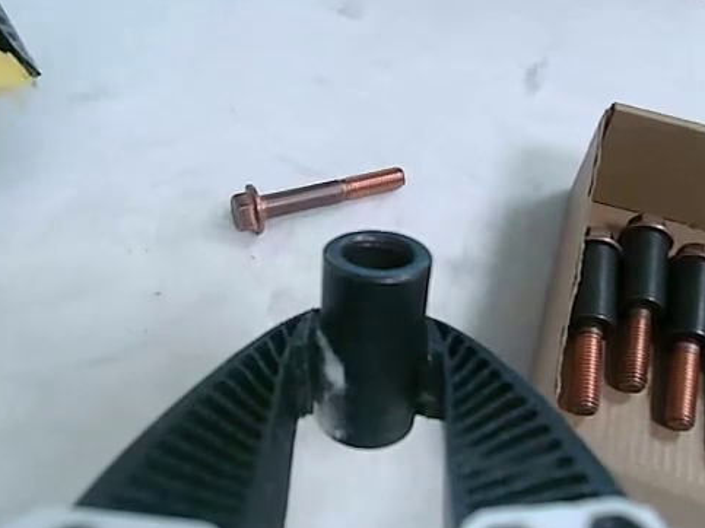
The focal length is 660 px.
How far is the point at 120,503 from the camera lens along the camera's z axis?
85 mm

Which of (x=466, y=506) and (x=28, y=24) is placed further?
(x=28, y=24)

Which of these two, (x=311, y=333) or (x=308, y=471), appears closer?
(x=311, y=333)

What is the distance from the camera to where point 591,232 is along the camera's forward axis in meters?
0.245

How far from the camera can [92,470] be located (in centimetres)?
21.0

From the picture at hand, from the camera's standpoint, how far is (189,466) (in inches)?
3.65

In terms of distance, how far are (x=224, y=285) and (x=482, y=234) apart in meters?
0.105

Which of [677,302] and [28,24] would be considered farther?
[28,24]

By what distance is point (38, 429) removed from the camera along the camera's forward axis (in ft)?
0.714

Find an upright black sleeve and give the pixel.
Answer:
(377, 305)

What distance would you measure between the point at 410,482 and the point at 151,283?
119 mm

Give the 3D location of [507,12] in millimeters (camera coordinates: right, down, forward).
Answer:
(89, -145, 369)

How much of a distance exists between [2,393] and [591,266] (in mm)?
206

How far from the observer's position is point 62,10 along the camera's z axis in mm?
356

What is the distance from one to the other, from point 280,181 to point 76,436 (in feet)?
0.411

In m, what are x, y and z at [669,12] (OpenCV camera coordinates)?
(0.188, -0.149, 0.375)

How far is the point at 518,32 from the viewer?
0.357 meters

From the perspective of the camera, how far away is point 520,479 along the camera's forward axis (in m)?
0.088
